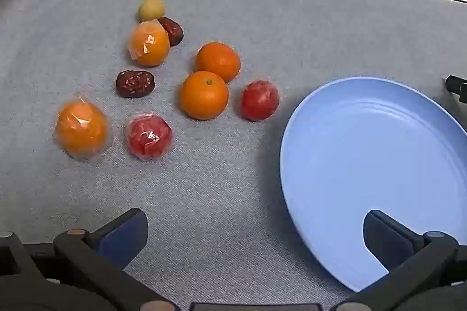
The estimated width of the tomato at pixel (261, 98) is 3.1 cm.
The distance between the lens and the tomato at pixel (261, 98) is 26.2 cm.
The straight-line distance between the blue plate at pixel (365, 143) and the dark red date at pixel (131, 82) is 20.1 cm.
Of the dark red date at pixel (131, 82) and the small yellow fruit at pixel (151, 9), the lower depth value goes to the dark red date.
